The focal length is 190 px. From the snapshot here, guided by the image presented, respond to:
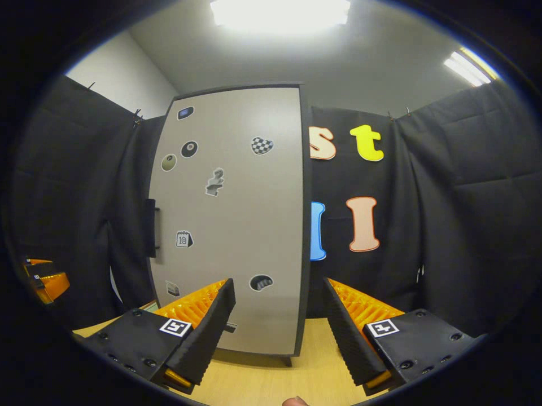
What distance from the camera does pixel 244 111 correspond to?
35.0 centimetres

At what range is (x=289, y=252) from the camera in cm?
31.0

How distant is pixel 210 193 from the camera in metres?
0.342

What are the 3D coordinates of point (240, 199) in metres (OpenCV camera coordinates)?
(-0.056, -0.007, 0.333)

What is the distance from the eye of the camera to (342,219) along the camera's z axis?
2.737ft

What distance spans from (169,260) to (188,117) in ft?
1.272

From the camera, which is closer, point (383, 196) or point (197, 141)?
point (197, 141)

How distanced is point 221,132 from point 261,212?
213mm

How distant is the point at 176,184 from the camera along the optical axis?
0.352 metres

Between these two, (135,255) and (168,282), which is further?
(135,255)

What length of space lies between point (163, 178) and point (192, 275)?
25.2cm

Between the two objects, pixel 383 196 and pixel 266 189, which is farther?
pixel 383 196

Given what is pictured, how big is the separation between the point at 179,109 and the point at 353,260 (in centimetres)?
98.6

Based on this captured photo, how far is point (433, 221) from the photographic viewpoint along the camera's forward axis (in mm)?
585

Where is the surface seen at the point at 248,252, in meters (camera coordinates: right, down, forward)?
(-0.043, 0.106, 0.323)

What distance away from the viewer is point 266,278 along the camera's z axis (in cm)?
31.5

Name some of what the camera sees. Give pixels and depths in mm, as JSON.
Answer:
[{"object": "handle", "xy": [149, 228], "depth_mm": 317}, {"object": "door", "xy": [232, 225], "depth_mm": 331}]

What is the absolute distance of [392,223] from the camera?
0.771 metres
